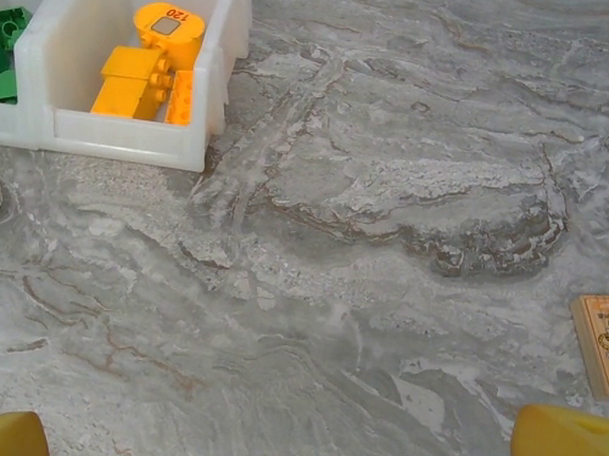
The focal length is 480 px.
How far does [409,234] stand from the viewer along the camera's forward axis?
0.330 m

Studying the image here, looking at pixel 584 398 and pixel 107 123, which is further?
pixel 107 123

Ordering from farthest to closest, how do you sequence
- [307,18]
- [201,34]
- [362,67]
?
[307,18], [362,67], [201,34]

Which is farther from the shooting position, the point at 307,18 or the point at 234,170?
the point at 307,18

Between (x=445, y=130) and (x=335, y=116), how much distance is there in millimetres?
86

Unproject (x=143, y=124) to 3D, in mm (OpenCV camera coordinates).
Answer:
(-107, -69, 312)

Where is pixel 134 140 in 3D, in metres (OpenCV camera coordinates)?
(-0.116, -0.060, 0.319)

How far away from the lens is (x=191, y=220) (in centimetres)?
32.8

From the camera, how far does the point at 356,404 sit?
0.878 feet

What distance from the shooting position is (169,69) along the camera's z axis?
38.4 centimetres

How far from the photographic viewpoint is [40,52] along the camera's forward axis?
301mm

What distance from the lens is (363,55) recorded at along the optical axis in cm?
42.5

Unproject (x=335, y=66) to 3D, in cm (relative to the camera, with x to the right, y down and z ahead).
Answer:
(2.6, -13.8, 41.7)

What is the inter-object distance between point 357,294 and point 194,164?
0.139m

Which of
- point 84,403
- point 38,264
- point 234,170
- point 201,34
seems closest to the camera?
point 84,403

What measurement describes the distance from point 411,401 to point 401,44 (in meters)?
0.310

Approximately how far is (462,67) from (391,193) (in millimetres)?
153

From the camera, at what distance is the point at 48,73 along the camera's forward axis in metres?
0.308

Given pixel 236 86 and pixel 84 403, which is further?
pixel 236 86

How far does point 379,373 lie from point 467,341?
5.9cm

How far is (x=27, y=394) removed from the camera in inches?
10.25

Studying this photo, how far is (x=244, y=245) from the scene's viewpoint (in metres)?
0.320

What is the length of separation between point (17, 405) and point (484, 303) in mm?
288
